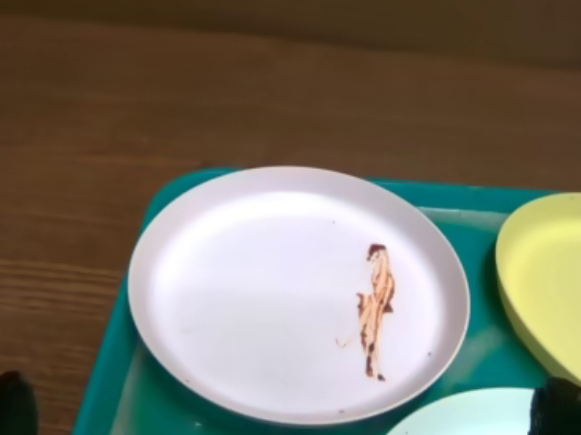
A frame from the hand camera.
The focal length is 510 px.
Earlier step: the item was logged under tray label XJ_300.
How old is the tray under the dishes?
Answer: Can't tell from the photo
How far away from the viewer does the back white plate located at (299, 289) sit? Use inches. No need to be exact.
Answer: 12 in
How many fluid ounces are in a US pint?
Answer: 16 fluid ounces
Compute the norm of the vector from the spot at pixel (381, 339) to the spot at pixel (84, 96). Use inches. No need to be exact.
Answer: 14 in
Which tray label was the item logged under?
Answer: It was logged under tray label XJ_300.
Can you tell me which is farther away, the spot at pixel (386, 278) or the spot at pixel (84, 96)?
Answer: The spot at pixel (84, 96)
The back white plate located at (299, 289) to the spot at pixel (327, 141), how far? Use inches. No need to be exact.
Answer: 7 in
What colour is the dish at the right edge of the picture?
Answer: Pale yellow
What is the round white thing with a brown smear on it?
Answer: A plate
